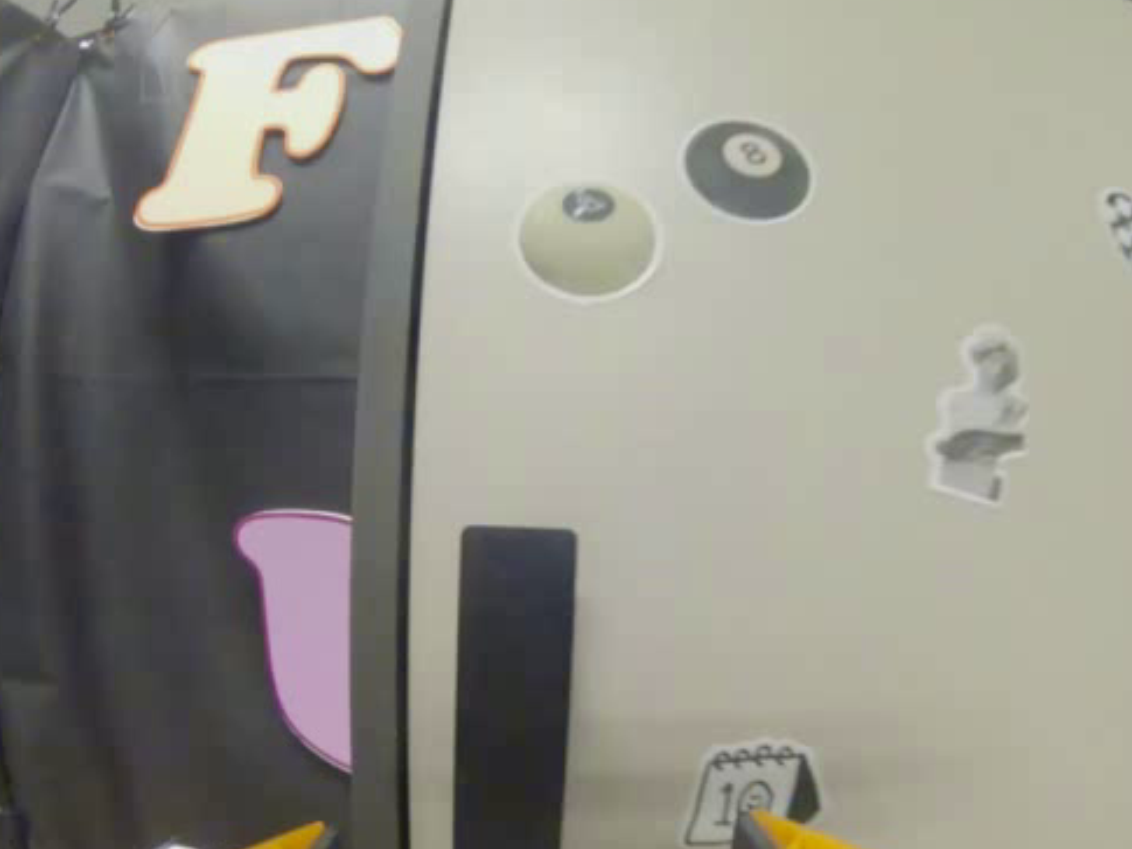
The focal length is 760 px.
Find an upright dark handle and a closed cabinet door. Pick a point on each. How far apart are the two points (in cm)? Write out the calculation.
Upright dark handle: at (512, 738), depth ≈ 21.4 cm
Closed cabinet door: at (853, 595), depth ≈ 20.9 cm
Gap in the image plane ≈ 11.0 cm
Depth gap = 21.4 - 20.9 = 0.5 cm
Total distance = sqrt(gap in the image plane^2 + depth gap^2) = sqrt(11.0^2 + 0.5^2) = 11.0 cm
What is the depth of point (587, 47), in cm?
21.3
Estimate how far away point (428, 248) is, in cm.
21.4
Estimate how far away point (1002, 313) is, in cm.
20.5
